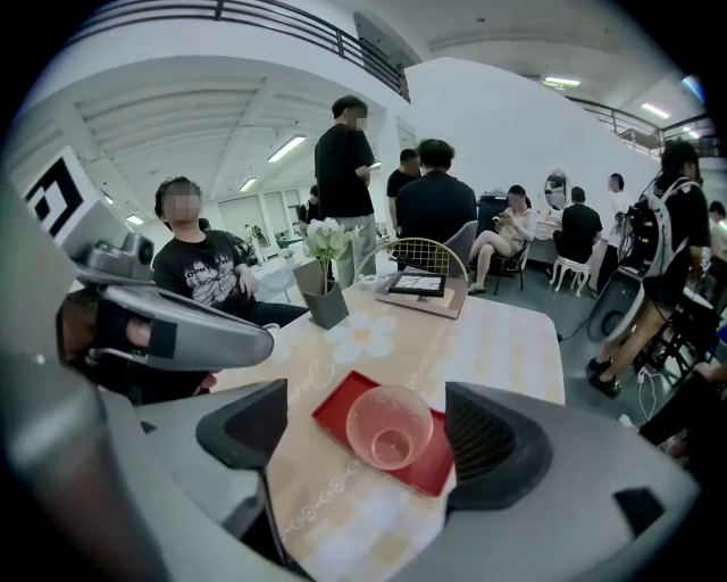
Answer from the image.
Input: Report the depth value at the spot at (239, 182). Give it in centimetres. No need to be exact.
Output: I'd say 335 centimetres.
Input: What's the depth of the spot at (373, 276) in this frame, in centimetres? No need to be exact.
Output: Estimated at 60 centimetres.
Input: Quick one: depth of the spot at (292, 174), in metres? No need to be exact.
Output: It's 3.89 metres away.
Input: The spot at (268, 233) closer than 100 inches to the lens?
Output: no
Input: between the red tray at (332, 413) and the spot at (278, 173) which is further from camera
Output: It's the spot at (278, 173).
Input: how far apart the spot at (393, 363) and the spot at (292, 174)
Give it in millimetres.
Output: It comes to 5323 millimetres.
